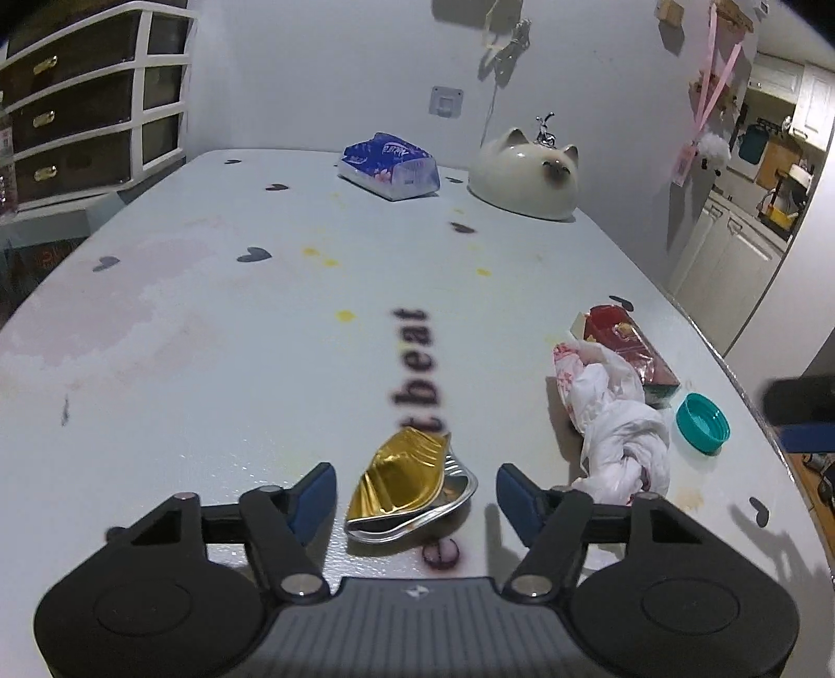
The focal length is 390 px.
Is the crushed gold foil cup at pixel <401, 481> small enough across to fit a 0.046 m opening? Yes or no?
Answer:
yes
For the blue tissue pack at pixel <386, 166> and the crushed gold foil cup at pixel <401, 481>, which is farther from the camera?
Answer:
the blue tissue pack
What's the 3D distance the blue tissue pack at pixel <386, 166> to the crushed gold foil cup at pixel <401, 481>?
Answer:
about 408 mm
